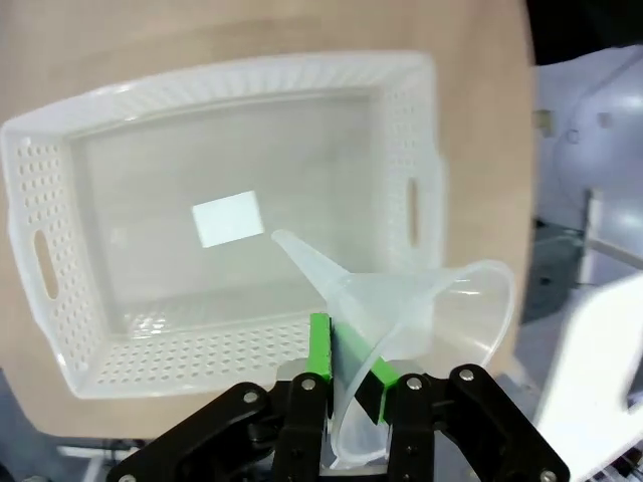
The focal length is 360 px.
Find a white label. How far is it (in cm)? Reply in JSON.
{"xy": [226, 218], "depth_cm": 28.6}
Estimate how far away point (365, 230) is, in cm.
31.0
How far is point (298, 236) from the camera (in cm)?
30.0
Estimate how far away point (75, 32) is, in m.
0.217
